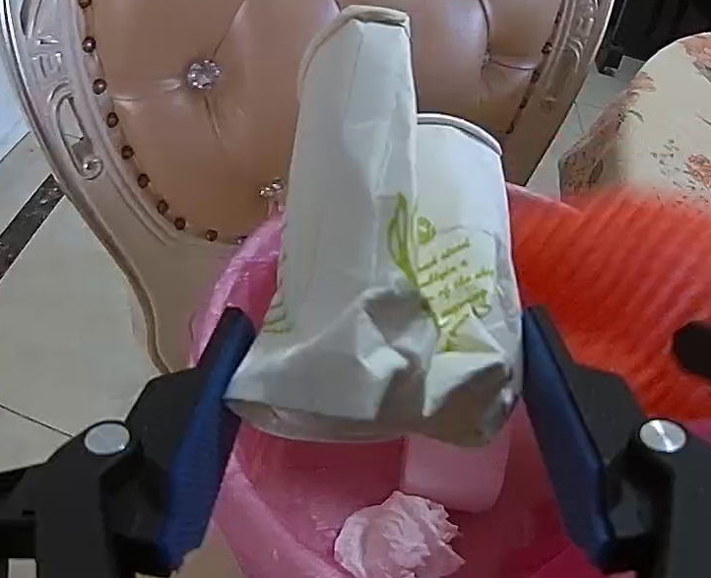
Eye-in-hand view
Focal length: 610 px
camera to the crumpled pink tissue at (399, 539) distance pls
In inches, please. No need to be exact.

approx. 14 inches

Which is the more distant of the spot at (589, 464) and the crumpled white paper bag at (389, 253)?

the crumpled white paper bag at (389, 253)

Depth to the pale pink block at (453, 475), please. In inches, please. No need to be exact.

approx. 15 inches

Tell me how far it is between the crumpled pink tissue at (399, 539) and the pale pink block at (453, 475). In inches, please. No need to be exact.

approx. 2 inches

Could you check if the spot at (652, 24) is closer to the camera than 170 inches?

yes

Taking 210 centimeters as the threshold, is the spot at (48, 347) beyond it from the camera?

no

